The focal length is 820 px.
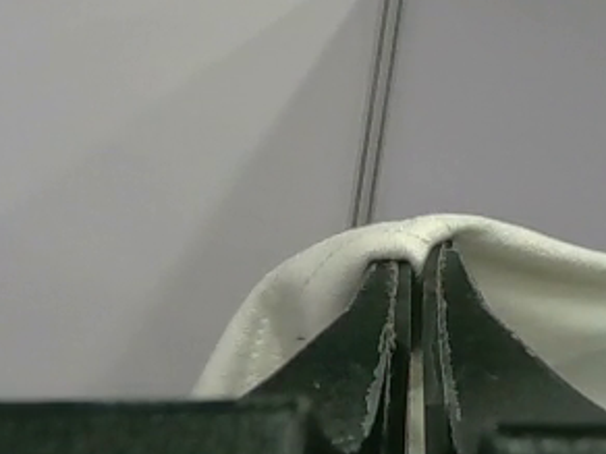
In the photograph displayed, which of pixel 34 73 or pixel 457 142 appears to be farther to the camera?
pixel 457 142

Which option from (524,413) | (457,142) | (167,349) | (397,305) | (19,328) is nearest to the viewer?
(524,413)

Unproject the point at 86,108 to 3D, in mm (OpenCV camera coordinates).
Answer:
(-232, -130, 918)

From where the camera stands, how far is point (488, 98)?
1130 millimetres

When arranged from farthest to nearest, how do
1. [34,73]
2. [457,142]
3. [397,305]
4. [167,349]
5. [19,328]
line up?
[457,142] > [167,349] > [19,328] > [34,73] > [397,305]

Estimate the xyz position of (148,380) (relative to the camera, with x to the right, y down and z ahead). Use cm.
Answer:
(-19.0, 19.1, 108.7)

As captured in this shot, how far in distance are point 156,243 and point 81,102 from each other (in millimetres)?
206

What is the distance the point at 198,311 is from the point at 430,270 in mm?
1003

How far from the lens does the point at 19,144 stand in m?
0.882

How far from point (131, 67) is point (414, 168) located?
47.2 centimetres

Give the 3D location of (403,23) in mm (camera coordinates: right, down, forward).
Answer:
(156, -317, 1241)

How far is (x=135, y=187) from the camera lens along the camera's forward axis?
991 millimetres

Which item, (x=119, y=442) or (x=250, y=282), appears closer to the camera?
(x=119, y=442)

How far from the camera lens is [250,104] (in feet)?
3.515

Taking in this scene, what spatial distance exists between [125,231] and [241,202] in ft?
0.562

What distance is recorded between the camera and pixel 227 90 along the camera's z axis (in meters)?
1.041

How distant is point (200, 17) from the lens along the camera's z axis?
98.5cm

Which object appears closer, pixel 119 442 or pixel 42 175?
pixel 119 442

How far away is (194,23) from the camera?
3.216 ft

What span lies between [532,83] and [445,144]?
167 mm

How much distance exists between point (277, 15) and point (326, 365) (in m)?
1.015

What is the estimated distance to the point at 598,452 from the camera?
3.3 centimetres

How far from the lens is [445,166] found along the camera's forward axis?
1187mm
